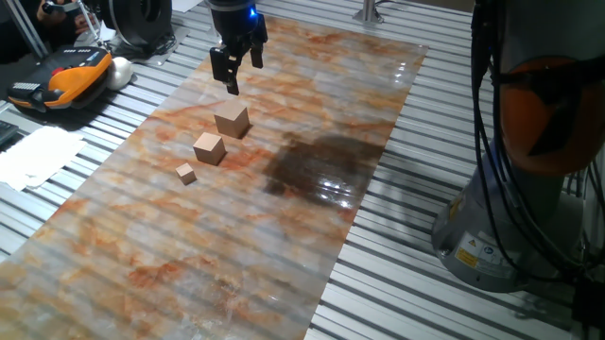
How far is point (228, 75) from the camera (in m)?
0.751
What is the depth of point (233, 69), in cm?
76.3
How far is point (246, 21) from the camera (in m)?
0.713
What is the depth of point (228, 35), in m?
0.726
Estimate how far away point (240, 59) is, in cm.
76.4
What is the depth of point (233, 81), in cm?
78.1
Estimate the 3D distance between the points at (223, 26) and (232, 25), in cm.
1.6
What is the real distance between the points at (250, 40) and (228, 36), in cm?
5.5
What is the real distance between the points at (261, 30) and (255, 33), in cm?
2.1
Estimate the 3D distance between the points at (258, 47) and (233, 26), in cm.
10.8
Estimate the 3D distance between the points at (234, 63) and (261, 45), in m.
0.089
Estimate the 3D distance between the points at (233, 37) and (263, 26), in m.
0.093
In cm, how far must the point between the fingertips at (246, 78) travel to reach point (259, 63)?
4.4
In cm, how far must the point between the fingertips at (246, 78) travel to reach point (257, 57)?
4.9
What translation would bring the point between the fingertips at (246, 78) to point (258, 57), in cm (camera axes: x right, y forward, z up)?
2.3, 0.5, 4.3
